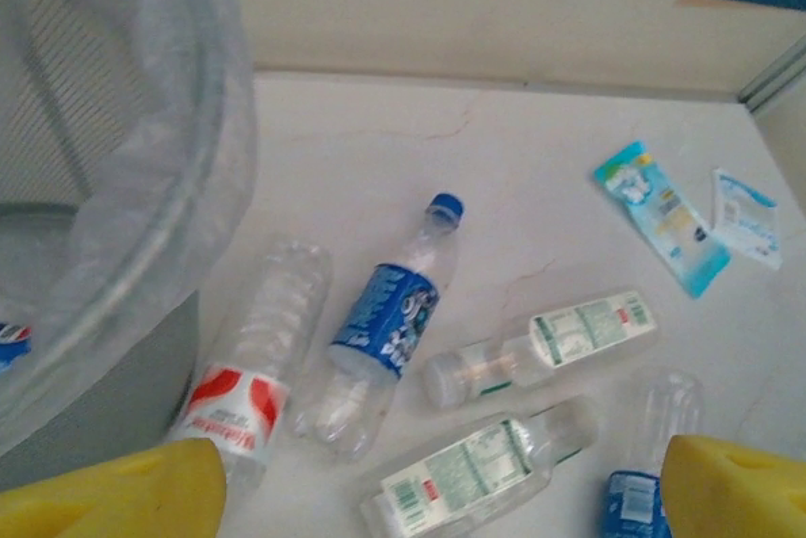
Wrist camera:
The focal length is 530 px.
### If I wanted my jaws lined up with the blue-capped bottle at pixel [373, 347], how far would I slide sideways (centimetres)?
My estimate is 4 centimetres to the left.

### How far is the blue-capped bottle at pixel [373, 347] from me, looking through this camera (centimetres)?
The camera is 37 centimetres from the blue-capped bottle at pixel [373, 347].

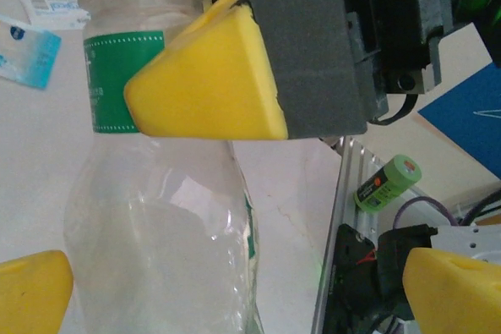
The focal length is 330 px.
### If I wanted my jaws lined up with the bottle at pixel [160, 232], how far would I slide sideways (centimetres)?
My estimate is 2 centimetres to the left.

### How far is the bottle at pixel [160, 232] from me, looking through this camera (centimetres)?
The camera is 10 centimetres from the bottle at pixel [160, 232].

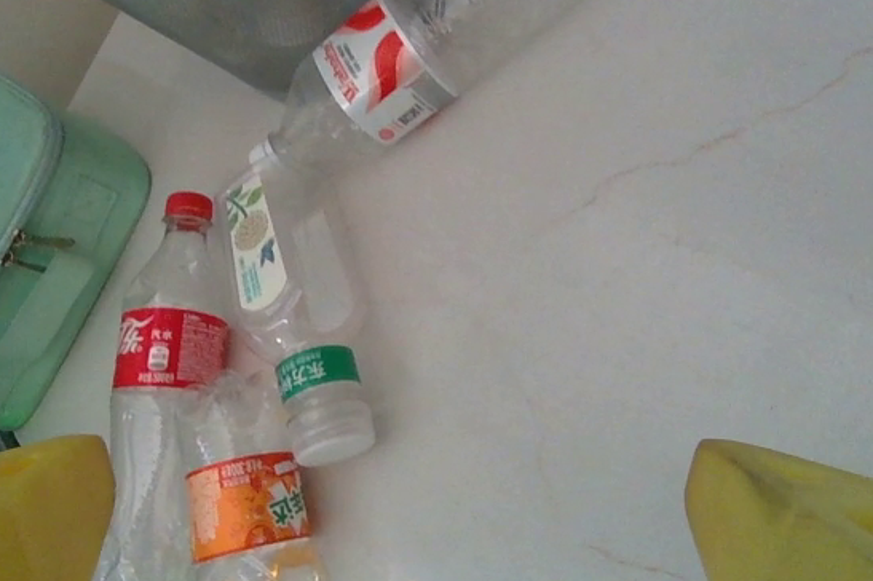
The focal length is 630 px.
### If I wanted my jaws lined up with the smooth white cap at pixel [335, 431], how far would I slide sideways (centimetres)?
My estimate is 3 centimetres to the left.

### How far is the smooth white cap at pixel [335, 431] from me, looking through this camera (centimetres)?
The camera is 28 centimetres from the smooth white cap at pixel [335, 431].

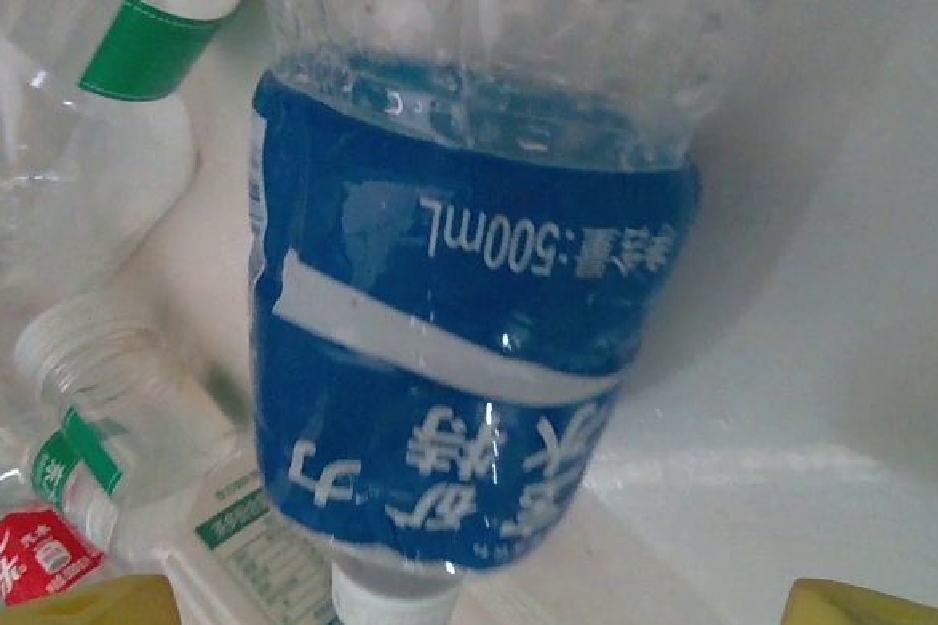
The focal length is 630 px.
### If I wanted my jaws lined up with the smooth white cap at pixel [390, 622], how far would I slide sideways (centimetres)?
My estimate is 2 centimetres to the left.

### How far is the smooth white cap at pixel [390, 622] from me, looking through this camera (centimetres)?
The camera is 13 centimetres from the smooth white cap at pixel [390, 622].

